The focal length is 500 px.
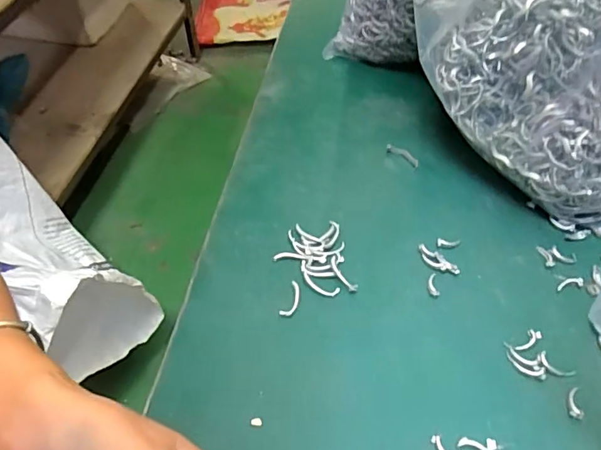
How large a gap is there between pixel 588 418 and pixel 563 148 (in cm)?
19.2

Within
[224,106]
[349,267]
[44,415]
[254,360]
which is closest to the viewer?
[44,415]

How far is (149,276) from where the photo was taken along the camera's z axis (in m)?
1.263

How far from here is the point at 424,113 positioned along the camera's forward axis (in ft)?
1.643

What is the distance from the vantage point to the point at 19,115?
1370mm

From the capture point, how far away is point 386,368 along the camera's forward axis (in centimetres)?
32.6

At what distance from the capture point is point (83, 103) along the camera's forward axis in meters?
1.331

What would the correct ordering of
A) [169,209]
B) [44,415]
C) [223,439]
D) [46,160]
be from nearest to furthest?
[44,415] → [223,439] → [46,160] → [169,209]

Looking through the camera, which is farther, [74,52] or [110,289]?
[74,52]

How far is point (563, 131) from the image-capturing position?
377 millimetres

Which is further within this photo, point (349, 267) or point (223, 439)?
point (349, 267)

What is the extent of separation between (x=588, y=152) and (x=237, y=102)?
1352mm

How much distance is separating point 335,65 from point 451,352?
344mm

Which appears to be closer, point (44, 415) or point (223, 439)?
point (44, 415)

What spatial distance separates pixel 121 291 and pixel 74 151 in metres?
0.495

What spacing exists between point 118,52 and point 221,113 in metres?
0.371

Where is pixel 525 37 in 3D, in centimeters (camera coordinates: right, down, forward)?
(17.4, -14.5, 38.5)

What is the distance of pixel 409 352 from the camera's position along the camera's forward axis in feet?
1.097

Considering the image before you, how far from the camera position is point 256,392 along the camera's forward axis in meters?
0.315

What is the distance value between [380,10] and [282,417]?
0.395 metres

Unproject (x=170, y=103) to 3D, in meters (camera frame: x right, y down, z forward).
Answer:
(-0.425, -0.399, 1.635)

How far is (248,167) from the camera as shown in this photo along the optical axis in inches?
17.72

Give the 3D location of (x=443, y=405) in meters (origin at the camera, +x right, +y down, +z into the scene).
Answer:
(0.089, 0.112, 0.310)
